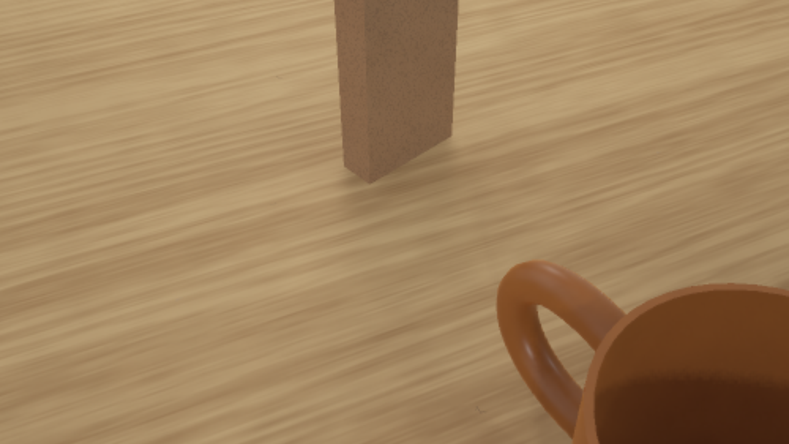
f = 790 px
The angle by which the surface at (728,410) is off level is 84°.
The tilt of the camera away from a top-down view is 47°.
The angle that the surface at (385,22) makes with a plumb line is 0°.
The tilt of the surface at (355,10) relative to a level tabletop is 90°.
